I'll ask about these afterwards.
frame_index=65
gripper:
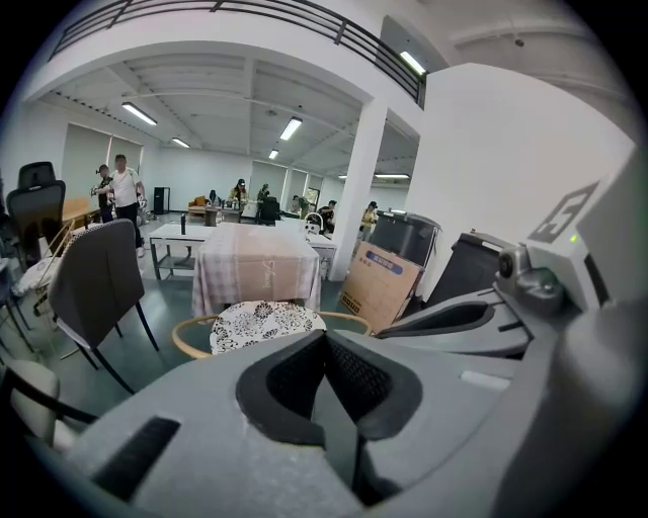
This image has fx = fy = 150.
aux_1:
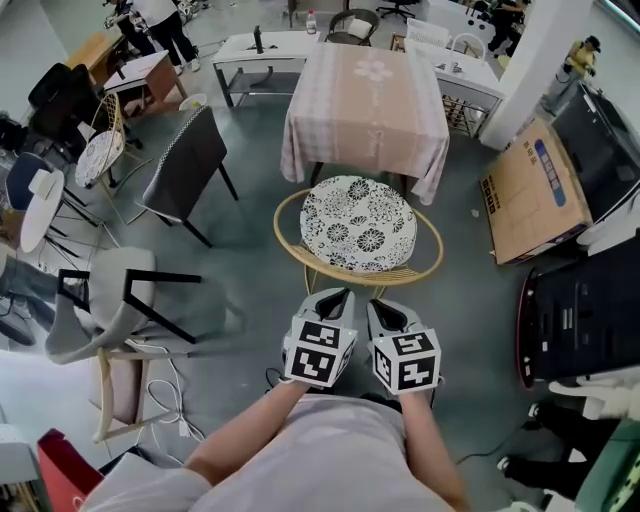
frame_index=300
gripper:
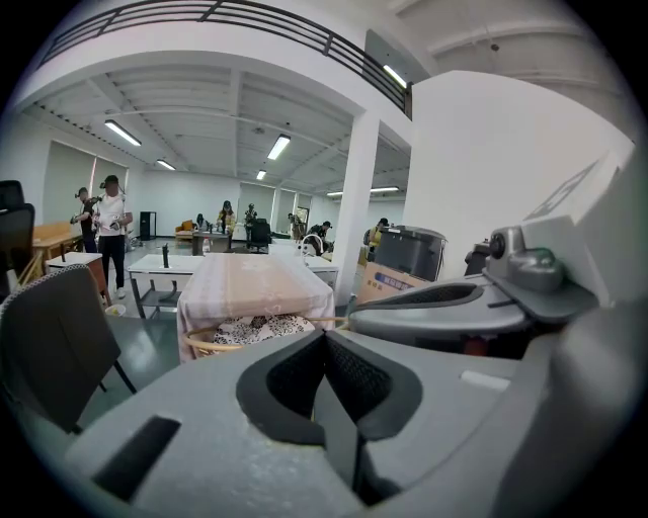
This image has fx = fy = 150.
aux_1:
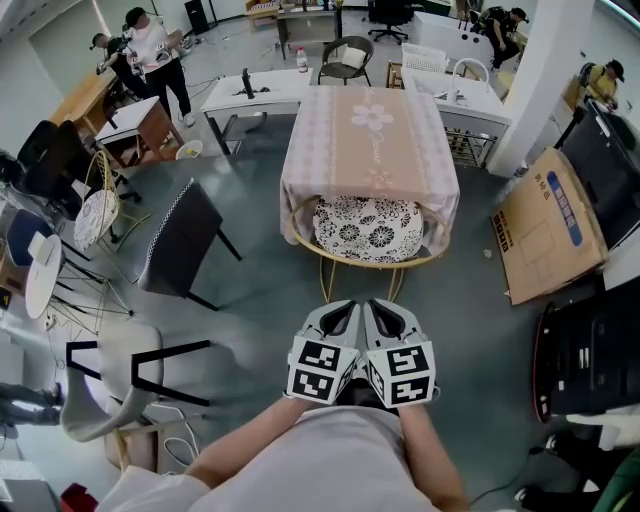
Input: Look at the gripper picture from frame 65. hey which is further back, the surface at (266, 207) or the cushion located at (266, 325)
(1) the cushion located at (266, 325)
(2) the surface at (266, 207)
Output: (2)
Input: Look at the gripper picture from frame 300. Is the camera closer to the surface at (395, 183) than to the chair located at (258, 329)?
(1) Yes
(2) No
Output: (2)
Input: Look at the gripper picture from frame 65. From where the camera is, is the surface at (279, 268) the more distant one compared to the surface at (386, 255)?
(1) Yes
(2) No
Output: (2)
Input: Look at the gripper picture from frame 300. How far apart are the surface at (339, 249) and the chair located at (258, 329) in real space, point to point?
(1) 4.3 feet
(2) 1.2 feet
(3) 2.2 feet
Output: (1)
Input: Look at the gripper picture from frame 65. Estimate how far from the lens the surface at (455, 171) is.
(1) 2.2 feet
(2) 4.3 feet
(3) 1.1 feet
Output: (2)
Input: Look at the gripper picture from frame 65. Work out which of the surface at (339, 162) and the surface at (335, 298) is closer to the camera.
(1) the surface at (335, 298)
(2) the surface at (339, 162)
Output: (1)
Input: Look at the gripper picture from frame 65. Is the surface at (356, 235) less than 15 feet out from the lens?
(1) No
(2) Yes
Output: (2)
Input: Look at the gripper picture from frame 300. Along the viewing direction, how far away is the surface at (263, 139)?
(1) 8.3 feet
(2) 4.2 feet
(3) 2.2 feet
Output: (1)
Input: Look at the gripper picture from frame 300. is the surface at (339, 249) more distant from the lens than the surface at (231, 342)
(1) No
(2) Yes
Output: (2)
